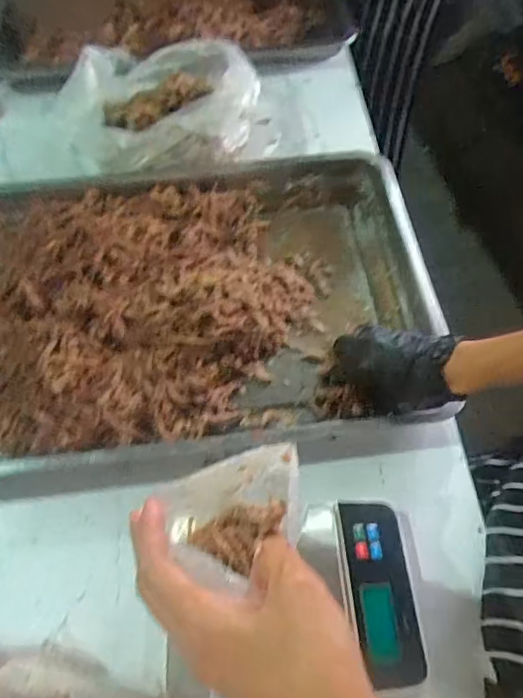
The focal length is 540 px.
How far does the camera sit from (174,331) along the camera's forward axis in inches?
23.33

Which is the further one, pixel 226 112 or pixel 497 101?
pixel 497 101

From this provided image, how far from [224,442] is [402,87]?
1.215 m

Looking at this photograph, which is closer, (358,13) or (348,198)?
(348,198)

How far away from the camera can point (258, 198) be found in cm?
73.3

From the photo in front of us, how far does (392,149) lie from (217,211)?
1143 millimetres

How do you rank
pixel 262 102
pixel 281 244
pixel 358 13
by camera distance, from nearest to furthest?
pixel 281 244 → pixel 262 102 → pixel 358 13

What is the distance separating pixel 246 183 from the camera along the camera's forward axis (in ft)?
2.401

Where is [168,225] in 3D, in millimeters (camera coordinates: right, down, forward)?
(-114, -152, 665)

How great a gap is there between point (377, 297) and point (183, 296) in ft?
0.766

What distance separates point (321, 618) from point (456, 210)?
1702mm

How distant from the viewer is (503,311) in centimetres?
178.6

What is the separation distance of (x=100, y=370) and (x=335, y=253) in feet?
1.058

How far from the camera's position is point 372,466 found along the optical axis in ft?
1.834

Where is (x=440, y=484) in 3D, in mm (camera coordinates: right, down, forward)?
(182, 138, 552)

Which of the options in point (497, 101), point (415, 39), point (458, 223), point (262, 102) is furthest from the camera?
point (458, 223)

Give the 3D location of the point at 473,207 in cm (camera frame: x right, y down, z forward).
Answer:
(67.0, -44.8, 171.4)

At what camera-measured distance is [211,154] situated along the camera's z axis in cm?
72.4

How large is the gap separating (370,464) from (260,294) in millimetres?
219

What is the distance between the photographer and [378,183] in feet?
2.345

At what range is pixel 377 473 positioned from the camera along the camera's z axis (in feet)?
1.823

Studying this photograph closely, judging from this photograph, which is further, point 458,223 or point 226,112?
point 458,223

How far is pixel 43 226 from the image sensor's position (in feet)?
2.173
